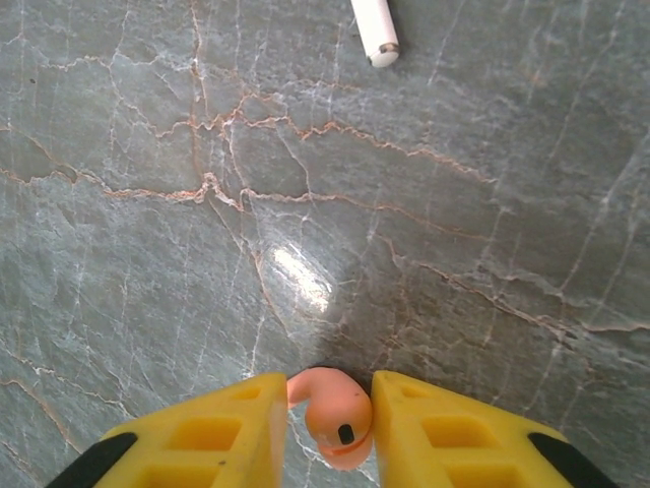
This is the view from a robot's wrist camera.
Is it more than 2 in from the camera to point (303, 432)? Return JSON.
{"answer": true}
Can you tell if point (371, 403) is more than 2 in away from the camera? Return JSON.
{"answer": true}
Please tell me the depth of point (459, 148) as seen from the camera. In inches, please. Return JSON.
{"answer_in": 3.0}
